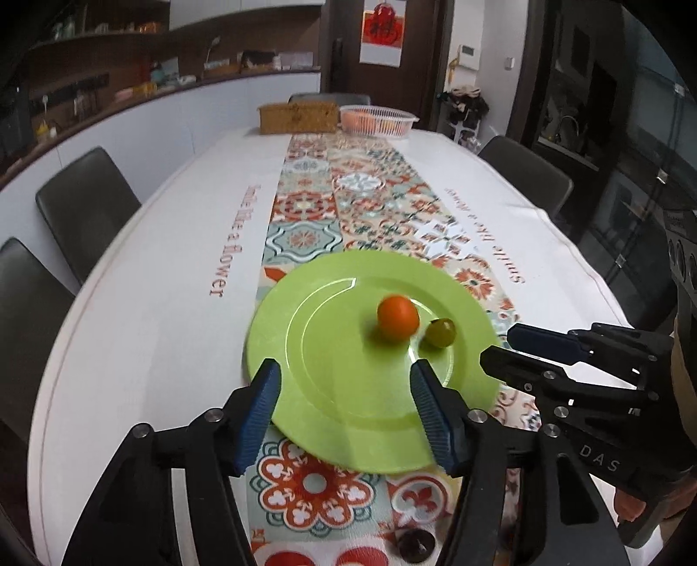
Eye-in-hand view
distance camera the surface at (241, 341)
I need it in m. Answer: 0.229 metres.
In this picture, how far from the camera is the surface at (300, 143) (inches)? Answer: 25.5 inches.
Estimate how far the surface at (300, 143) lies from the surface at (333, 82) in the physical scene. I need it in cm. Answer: 161.0 centimetres.
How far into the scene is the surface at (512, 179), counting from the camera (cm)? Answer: 59.2 centimetres.
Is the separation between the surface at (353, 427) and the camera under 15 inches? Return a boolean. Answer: True
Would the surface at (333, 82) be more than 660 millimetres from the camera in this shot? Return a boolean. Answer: True
